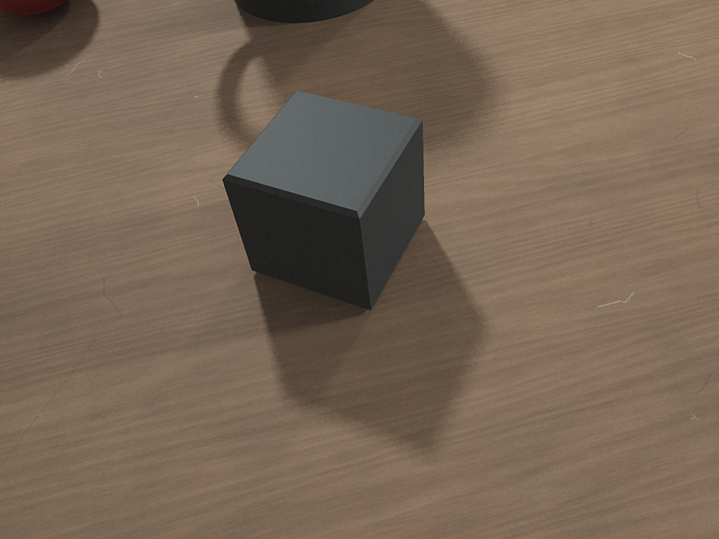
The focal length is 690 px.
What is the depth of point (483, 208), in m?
0.26
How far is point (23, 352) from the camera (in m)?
0.24
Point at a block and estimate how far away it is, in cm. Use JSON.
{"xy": [330, 196], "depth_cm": 20.6}
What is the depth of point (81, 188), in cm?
29.1
